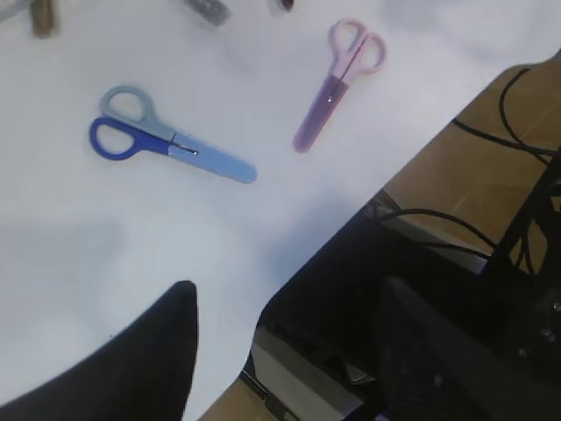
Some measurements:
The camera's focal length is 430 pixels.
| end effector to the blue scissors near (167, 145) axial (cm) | 20.9 |
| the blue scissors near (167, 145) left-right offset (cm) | left: 8.7 |
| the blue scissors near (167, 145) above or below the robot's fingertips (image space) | above |
